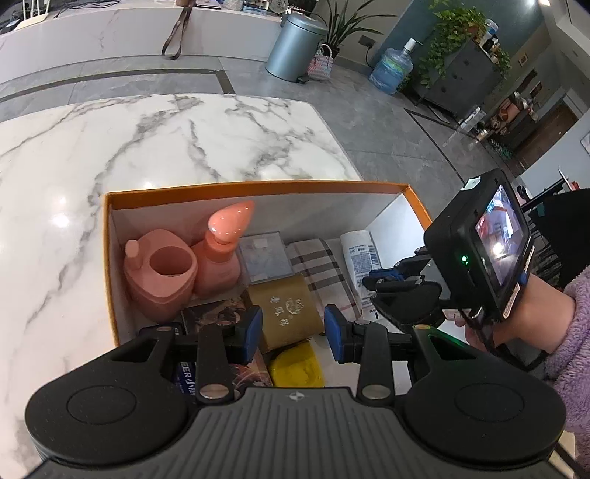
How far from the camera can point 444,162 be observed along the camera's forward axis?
5.747 ft

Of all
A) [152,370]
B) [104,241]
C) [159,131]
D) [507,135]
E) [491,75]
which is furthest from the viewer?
[507,135]

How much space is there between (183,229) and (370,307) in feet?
0.720

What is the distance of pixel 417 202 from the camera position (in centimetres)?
27.7

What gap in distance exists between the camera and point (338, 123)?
1336 mm

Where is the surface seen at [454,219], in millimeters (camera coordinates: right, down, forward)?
(87, -15, 134)

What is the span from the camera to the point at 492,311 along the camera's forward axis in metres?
0.139

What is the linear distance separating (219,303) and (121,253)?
9.4 centimetres

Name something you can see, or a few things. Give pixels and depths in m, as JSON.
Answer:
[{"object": "gold case", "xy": [288, 312], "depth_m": 0.228}, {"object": "yellow lid", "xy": [296, 369], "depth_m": 0.228}]

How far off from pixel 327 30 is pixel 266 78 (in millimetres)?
444

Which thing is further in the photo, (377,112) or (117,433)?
(377,112)

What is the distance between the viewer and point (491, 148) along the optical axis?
3.159m

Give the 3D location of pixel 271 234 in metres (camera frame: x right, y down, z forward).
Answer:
(-0.023, -0.011, 0.259)

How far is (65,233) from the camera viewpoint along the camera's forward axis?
8.36 inches

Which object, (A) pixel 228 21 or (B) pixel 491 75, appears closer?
(A) pixel 228 21

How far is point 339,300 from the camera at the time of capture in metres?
0.282

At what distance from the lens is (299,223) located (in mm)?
274

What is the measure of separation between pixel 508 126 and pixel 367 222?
4.885 m
